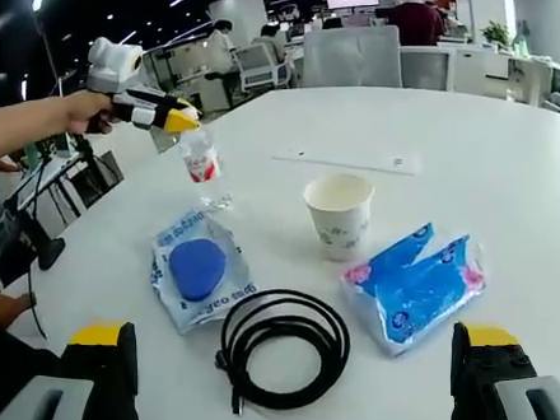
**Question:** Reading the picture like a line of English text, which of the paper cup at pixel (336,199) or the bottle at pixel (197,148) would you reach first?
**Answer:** the bottle

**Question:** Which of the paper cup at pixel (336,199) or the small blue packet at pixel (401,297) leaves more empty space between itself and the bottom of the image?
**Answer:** the paper cup

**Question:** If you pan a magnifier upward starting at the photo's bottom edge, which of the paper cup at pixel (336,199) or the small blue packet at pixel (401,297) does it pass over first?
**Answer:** the small blue packet

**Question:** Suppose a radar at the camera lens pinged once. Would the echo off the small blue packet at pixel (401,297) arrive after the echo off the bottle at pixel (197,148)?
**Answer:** no

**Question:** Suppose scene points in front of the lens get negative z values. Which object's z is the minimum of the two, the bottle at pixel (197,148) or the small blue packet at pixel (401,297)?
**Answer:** the bottle

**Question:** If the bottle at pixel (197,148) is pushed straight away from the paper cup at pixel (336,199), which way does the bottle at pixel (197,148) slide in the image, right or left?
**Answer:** left

